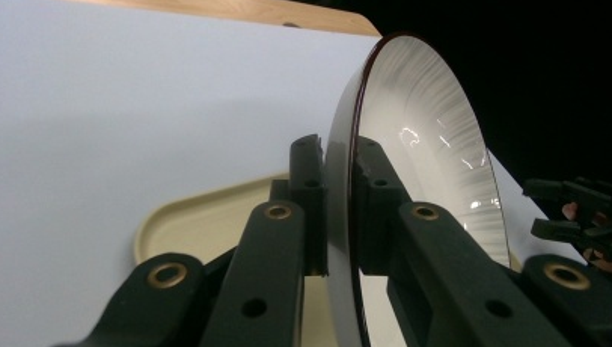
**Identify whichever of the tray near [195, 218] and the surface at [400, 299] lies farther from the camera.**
the tray near [195, 218]

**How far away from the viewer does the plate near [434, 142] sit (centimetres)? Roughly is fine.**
21 cm

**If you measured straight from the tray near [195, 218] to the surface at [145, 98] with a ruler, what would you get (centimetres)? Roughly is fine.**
12 cm

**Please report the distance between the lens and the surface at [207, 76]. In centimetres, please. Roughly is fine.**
32 cm

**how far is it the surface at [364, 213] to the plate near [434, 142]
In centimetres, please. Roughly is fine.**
14 cm

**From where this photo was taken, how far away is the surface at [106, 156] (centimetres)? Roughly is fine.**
23 cm

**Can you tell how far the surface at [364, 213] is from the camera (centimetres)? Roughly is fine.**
9 cm

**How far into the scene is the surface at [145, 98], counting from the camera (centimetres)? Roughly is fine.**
27 cm

